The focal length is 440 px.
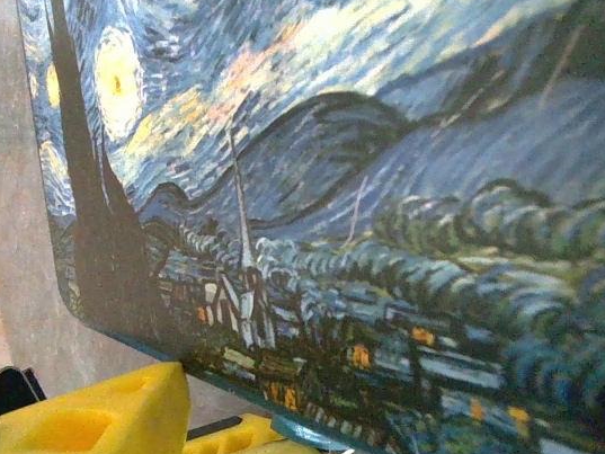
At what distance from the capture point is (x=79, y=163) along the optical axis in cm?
11.4

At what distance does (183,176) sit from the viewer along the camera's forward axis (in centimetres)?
8.4

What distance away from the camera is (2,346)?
2.100 feet

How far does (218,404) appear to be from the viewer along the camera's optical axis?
0.225 metres

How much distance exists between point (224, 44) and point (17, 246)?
0.488 m

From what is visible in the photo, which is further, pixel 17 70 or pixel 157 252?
pixel 17 70

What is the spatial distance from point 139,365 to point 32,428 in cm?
23.9

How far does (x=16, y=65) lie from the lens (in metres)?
0.386

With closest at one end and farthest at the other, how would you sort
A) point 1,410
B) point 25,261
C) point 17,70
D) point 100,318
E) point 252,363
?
point 252,363 → point 100,318 → point 1,410 → point 17,70 → point 25,261

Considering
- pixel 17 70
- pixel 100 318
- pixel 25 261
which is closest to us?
pixel 100 318

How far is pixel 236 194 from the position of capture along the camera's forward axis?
75 millimetres

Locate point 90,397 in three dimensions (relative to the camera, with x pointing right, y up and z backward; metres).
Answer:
(-0.036, -0.029, -0.075)

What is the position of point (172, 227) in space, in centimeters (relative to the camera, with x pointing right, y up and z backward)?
(-2.6, 0.0, -8.9)

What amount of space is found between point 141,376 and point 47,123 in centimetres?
8.4

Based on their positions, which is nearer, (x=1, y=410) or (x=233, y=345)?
(x=233, y=345)

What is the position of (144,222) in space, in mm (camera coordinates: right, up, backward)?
(-34, 1, -96)

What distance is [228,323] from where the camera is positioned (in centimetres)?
8.2

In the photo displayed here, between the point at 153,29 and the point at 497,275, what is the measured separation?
0.075m

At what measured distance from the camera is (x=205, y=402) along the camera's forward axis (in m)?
0.234

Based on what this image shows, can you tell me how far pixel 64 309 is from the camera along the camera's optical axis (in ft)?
1.248

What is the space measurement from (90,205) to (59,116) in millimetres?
28

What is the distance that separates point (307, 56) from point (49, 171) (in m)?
0.104

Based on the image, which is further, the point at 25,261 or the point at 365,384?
the point at 25,261
